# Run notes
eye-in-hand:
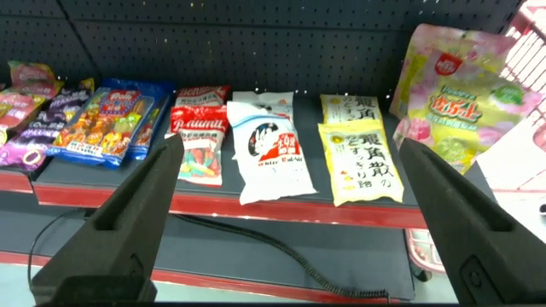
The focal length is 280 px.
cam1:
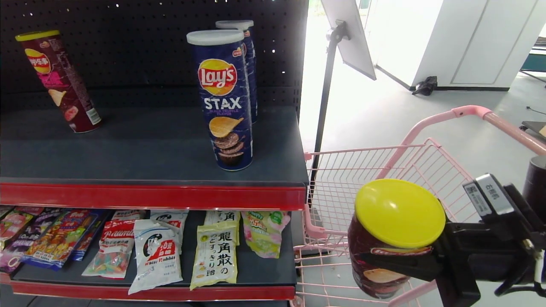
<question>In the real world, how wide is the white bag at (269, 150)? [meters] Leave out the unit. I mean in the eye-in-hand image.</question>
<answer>0.121</answer>
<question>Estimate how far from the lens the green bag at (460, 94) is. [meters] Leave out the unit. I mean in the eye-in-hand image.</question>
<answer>0.453</answer>
